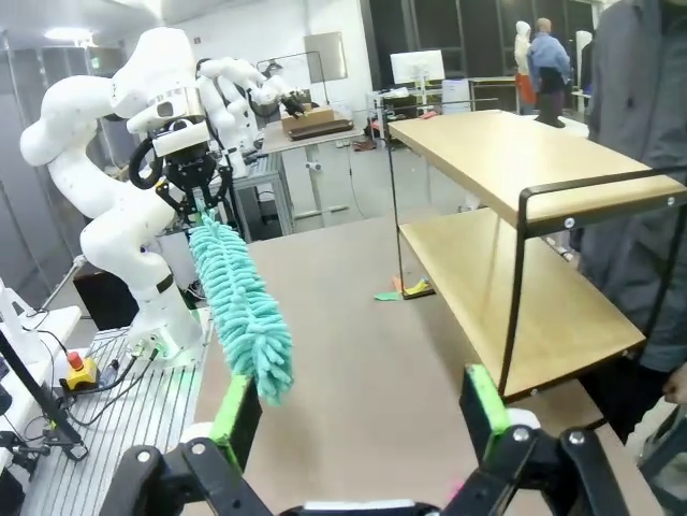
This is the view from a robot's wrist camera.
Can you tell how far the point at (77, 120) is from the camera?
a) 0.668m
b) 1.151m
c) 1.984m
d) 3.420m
a) 0.668m
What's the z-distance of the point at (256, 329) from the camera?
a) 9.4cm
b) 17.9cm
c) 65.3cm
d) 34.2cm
d) 34.2cm
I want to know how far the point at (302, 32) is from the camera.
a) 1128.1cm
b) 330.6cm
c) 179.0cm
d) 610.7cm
d) 610.7cm
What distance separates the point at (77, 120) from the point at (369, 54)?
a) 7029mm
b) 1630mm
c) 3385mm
a) 7029mm
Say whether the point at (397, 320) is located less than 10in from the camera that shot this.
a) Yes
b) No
b) No
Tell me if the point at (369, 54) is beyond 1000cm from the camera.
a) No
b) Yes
a) No
